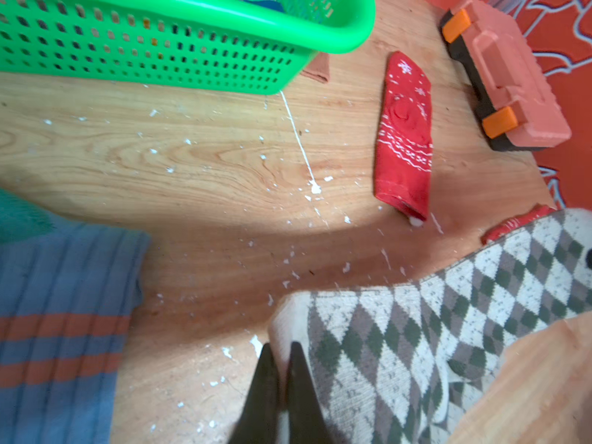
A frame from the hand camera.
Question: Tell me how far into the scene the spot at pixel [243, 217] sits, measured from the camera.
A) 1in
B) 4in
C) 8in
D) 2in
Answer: C)

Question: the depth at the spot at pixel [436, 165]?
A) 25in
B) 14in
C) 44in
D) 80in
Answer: B)

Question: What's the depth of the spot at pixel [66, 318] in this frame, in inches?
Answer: 5in

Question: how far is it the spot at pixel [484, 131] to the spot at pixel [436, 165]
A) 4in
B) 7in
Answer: B)

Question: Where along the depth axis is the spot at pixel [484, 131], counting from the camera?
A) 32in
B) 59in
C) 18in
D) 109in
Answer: C)

